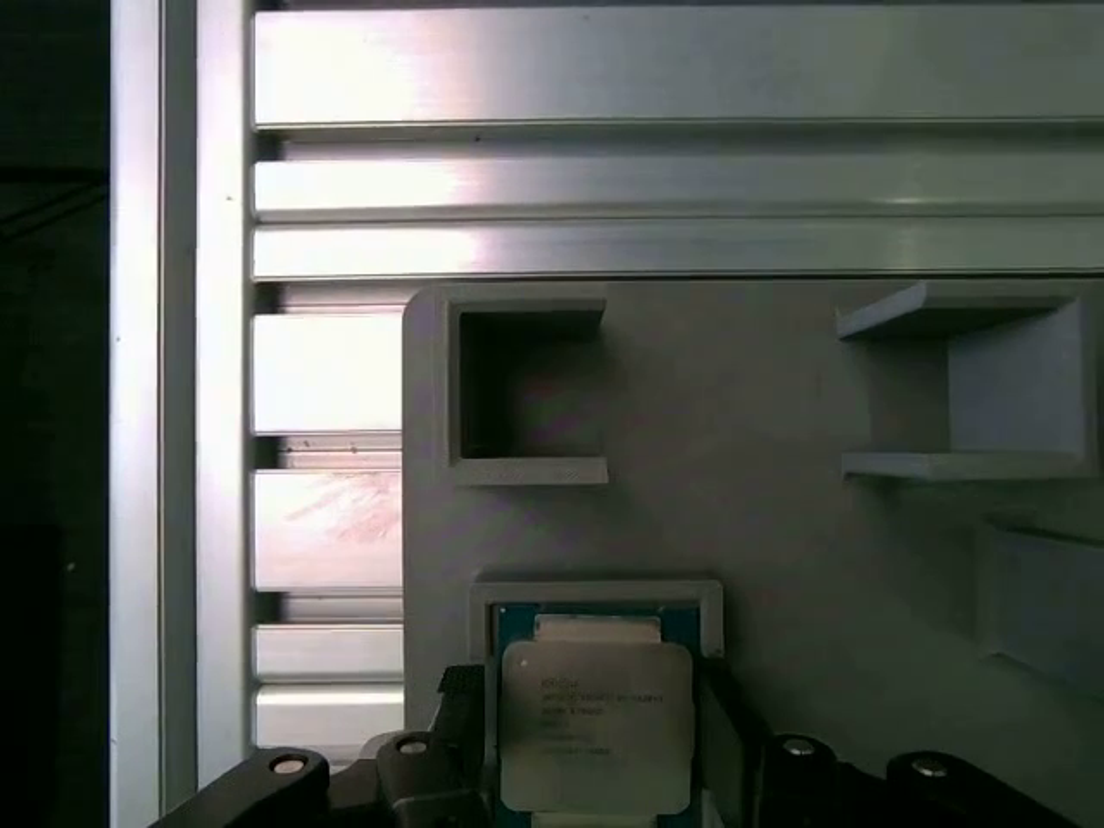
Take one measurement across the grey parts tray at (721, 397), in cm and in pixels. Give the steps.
Physical span ≈ 14.1 cm
Opposite edges: (404, 552), (977, 552)
Span in the image = 977 - 404 = 573 px
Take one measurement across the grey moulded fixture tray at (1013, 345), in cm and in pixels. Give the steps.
Physical span ≈ 3.8 cm
Opposite edges: (967, 281), (971, 479)
Span in the image = sqrt((971 - 967)^2 + (479 - 281)^2) = 198 px
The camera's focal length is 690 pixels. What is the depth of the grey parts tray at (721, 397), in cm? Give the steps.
Depth = focal length * physical span / span in the image = 690 * 14.1 / 573 = 17.0 cm
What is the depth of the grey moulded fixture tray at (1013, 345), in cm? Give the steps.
Depth = focal length * physical span / span in the image = 690 * 3.8 / 198 = 13.2 cm
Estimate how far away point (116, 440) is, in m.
0.174
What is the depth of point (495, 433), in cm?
16.8
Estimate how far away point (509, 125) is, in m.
0.177
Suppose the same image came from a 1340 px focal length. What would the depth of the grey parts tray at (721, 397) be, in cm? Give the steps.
Depth = focal length * physical span / span in the image = 1340 * 14.1 / 573 = 33.0 cm
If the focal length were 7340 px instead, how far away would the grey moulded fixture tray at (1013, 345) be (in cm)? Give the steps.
Depth = focal length * physical span / span in the image = 7340 * 3.8 / 198 = 140.9 cm
